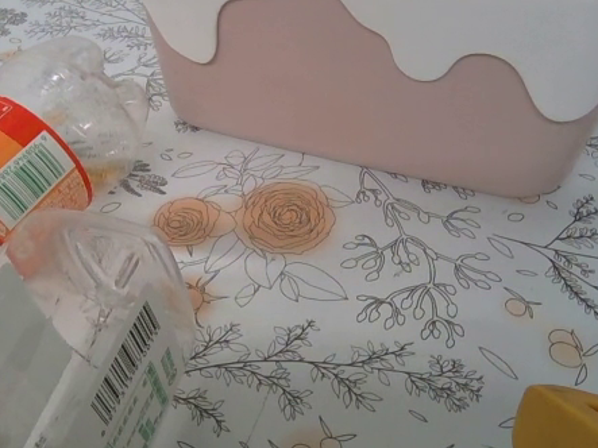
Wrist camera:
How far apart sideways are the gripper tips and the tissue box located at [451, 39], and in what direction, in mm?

right 64 mm

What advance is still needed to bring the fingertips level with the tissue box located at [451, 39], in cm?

10.5 cm

